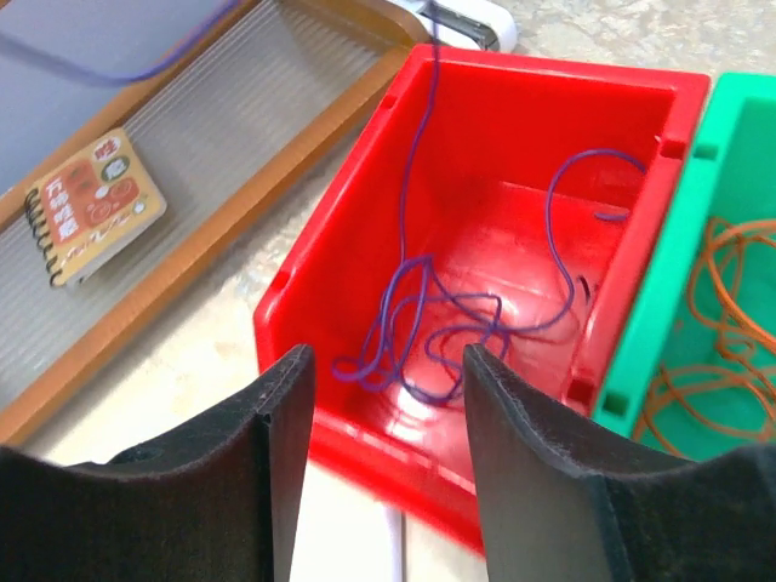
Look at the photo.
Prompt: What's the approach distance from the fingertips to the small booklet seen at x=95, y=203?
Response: ~17.6 centimeters

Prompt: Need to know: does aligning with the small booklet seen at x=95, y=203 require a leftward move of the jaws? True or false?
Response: true

